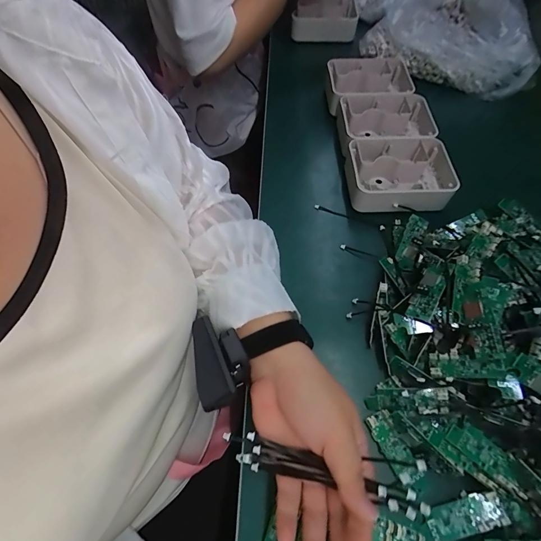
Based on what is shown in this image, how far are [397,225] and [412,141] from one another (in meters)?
0.135

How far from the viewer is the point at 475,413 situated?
0.295 metres

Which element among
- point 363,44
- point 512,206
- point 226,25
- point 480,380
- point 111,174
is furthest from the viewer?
point 363,44

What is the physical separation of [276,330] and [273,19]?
23.27 inches

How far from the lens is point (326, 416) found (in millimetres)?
232

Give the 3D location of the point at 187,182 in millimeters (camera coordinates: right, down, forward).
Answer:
(-78, -83, 307)

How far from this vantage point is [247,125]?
0.779 m

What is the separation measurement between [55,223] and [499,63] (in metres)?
0.681

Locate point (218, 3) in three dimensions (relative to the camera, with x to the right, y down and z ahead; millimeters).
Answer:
(-74, -381, 468)

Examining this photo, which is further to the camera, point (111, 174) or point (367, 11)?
point (367, 11)

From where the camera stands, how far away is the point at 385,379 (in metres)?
0.330

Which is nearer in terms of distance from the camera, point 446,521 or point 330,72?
point 446,521

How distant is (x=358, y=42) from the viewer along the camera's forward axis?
0.620 m

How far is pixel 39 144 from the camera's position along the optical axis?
6.77 inches

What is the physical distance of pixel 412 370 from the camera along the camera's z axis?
31.1cm

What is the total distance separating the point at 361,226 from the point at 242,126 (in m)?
0.486

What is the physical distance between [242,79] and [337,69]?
10.39 inches

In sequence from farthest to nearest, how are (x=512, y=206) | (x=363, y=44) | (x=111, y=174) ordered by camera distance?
(x=363, y=44), (x=512, y=206), (x=111, y=174)

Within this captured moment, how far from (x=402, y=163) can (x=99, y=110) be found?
0.379m

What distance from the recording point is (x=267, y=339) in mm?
276

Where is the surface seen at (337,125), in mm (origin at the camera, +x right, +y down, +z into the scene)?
(106, -231, 521)

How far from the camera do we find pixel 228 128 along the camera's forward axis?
30.25 inches

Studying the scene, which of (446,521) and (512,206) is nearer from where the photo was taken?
(446,521)
